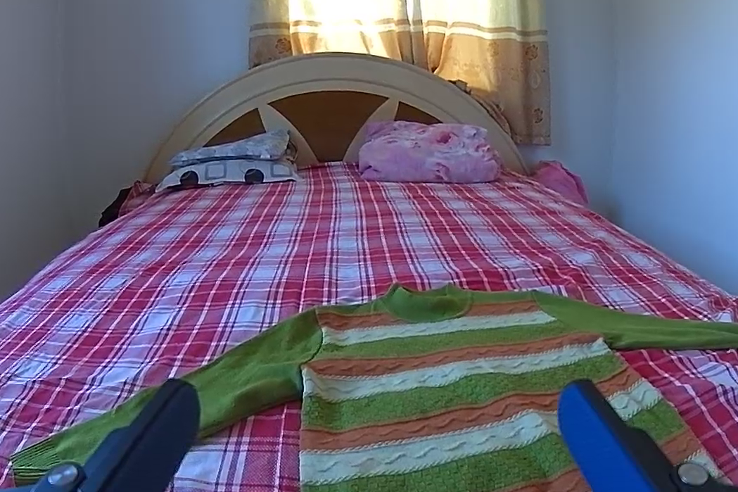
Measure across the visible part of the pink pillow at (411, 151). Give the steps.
Real span ≈ 55.9 cm
Endpoints: (359, 150), (496, 153)
Span in the image = √((496 - 359)² + (153 - 150)²) = 137 px
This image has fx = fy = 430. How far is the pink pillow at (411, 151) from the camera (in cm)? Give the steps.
Distance from the camera = focal length × real span / span in the image = 430 × 55.9 / 137 = 175.5 cm
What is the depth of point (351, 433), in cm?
41.0
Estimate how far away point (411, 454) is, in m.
0.377
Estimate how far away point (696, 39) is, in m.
1.347
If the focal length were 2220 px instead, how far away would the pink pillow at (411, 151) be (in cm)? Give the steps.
Distance from the camera = focal length × real span / span in the image = 2220 × 55.9 / 137 = 905.8 cm
